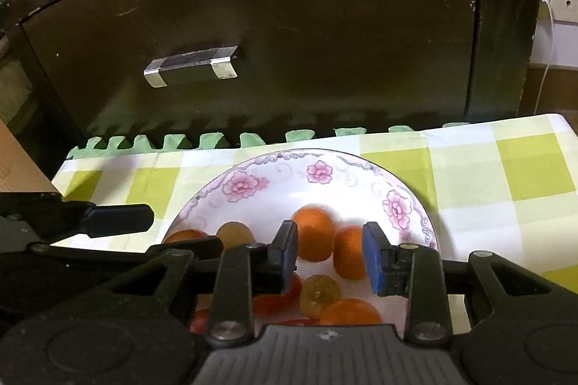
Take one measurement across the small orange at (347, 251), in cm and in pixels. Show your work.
Physical size ~ 3.2 cm
Endpoints: (345, 227), (351, 280)
Size in the image = sqrt((351 - 345)**2 + (280 - 227)**2) = 53 px
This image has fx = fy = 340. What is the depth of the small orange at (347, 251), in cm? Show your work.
Depth = focal length * physical size / size in the image = 340 * 3.2 / 53 = 20.5 cm
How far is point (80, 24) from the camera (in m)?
0.250
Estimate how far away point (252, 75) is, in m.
0.277
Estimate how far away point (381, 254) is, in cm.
10.5
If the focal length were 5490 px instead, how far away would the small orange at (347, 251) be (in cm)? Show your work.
Depth = focal length * physical size / size in the image = 5490 * 3.2 / 53 = 331.5 cm
